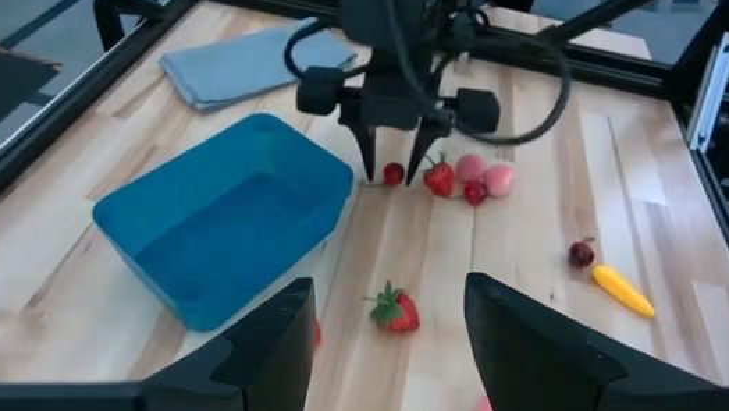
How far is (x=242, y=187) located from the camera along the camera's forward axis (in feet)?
1.488

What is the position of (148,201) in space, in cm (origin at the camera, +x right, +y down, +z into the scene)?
(-18.4, -0.3, 37.6)

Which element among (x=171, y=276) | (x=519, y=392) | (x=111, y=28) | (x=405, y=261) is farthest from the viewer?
(x=111, y=28)

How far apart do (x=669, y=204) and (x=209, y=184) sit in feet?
1.667

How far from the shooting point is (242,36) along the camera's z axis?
622mm

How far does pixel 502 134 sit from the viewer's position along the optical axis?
1.871ft

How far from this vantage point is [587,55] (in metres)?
0.696

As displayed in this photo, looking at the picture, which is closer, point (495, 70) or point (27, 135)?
point (27, 135)

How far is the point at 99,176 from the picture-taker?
44.0 centimetres

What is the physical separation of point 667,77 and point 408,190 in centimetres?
46.2

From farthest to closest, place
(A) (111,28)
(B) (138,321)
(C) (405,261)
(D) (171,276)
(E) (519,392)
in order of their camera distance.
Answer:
(A) (111,28) > (C) (405,261) > (D) (171,276) > (B) (138,321) > (E) (519,392)

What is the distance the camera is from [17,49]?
6.208 feet

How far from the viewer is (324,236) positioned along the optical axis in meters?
0.419

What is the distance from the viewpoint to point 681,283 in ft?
1.478

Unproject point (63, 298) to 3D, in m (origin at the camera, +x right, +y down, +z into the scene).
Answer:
(-0.245, 0.076, 0.352)

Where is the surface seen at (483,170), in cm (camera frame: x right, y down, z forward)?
(12.8, -3.7, 49.2)

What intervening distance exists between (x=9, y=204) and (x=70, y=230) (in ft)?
0.230

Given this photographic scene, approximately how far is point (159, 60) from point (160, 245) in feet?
0.921

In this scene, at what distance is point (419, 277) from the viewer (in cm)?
41.3

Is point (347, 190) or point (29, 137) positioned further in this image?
point (29, 137)

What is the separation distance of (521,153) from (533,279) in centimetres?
18.0

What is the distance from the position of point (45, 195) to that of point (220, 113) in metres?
0.201

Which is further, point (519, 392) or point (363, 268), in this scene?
point (363, 268)
